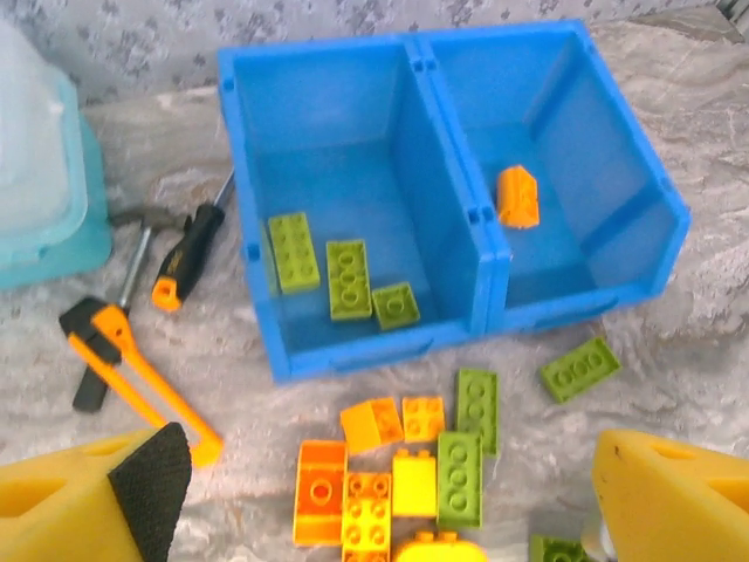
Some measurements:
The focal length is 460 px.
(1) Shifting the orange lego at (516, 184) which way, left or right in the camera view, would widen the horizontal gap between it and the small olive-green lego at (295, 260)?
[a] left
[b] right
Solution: [b]
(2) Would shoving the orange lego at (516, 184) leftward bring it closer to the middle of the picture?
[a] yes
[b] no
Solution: [a]
